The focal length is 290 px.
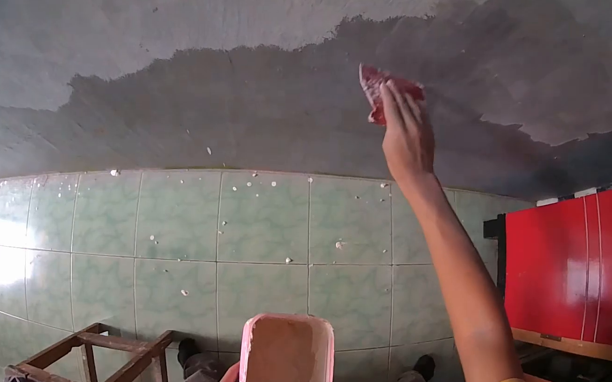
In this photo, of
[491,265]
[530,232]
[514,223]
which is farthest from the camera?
[491,265]

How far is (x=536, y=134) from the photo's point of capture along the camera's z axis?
1.726 ft

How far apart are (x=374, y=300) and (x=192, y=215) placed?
26.54 inches

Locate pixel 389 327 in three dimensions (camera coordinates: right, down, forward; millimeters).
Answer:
(291, 467, 884)

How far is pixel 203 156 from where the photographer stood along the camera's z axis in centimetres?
83.2

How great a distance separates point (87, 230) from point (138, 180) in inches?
10.66

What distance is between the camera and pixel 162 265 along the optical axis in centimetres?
83.2

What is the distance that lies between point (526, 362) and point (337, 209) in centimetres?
102.6

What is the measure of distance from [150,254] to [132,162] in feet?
1.039

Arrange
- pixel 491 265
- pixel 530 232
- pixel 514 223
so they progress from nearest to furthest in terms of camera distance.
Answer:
pixel 530 232, pixel 514 223, pixel 491 265

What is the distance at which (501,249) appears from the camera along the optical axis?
88.6 centimetres

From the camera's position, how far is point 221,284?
846 mm

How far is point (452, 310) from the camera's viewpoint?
301mm

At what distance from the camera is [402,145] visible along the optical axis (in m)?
0.391

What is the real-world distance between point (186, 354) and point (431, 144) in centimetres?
88.6

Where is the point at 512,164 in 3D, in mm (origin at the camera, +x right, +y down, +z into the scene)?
(690, -116, 789)

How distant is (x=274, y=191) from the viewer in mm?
941

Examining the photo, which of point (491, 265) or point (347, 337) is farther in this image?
point (491, 265)

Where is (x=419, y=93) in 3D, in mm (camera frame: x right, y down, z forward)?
(189, -172, 447)

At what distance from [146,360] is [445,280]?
2.343 feet

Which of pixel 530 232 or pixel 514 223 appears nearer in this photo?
pixel 530 232

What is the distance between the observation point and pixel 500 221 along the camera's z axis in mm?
911
